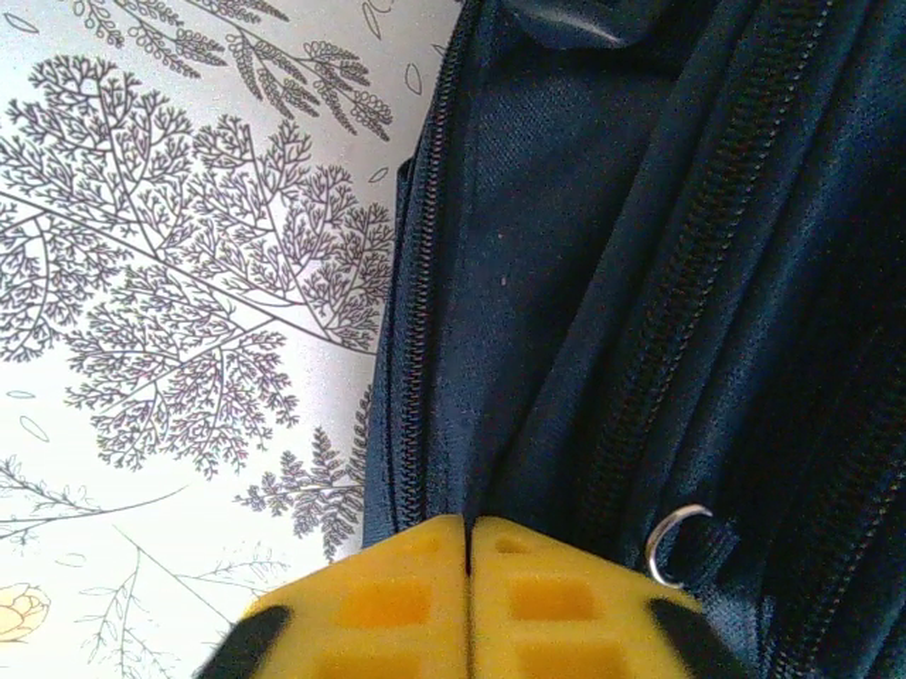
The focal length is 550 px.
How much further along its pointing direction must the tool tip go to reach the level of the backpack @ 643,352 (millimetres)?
11 millimetres

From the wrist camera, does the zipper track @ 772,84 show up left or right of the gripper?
Right

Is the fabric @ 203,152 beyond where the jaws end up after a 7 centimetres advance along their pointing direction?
Yes

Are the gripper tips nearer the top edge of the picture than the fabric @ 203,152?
No

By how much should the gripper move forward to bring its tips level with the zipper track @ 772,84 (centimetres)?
2.3 centimetres

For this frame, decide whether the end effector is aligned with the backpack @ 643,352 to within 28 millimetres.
No

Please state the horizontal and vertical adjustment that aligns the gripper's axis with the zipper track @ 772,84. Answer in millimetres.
46 millimetres right, then 71 millimetres up

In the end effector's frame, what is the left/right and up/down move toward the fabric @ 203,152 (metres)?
0.072 metres left, then 0.053 metres up

